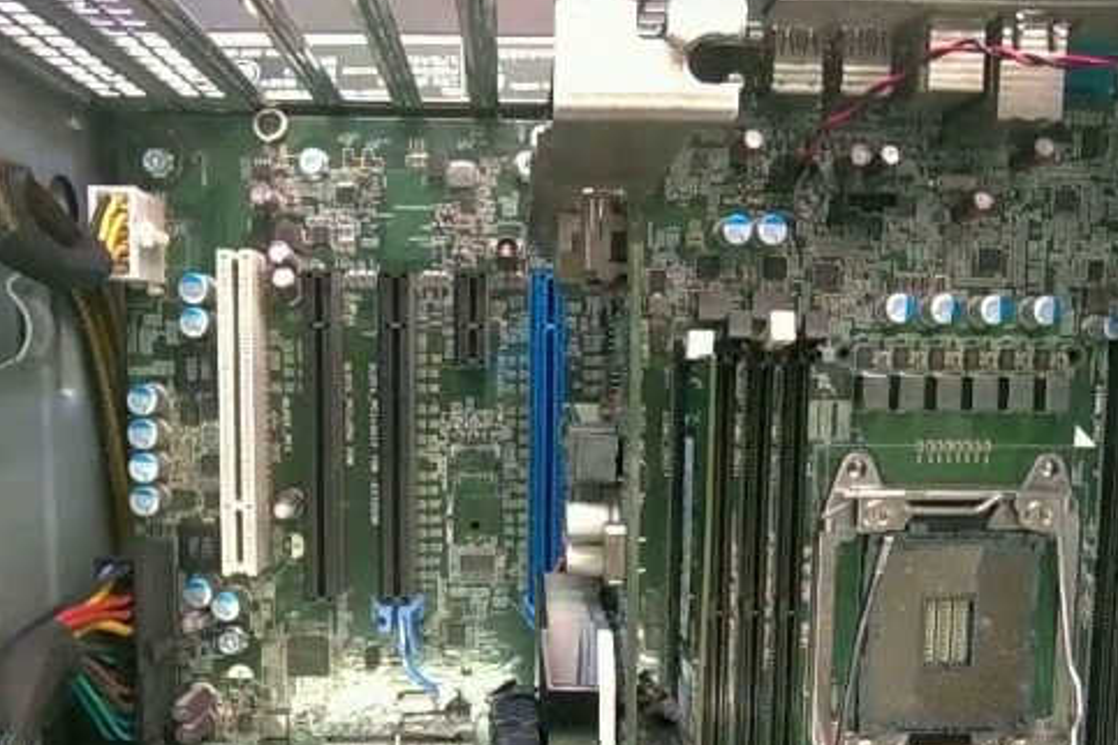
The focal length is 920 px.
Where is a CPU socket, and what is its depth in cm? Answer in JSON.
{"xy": [947, 690], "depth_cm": 26.0}
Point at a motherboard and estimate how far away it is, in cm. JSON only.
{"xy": [908, 389], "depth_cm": 24.8}
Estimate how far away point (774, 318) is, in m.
0.233
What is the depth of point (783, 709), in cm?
25.9
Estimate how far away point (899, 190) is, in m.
0.250
